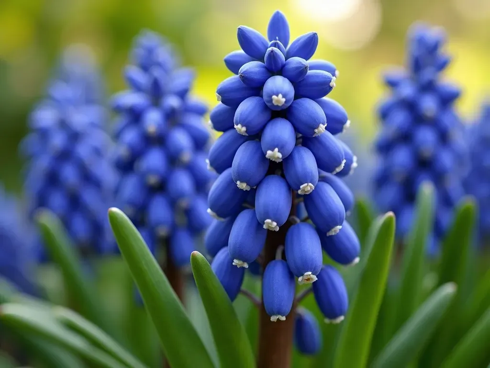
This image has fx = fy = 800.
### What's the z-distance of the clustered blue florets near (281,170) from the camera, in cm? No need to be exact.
11 centimeters.

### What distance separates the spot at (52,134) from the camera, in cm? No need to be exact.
17 centimeters.

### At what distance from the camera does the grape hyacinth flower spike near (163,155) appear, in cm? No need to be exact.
14 centimeters.

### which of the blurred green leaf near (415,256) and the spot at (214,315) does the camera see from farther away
The blurred green leaf near (415,256).

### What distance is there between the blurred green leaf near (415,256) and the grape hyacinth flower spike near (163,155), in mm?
46 millimeters.

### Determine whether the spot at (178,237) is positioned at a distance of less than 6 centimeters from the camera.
No.

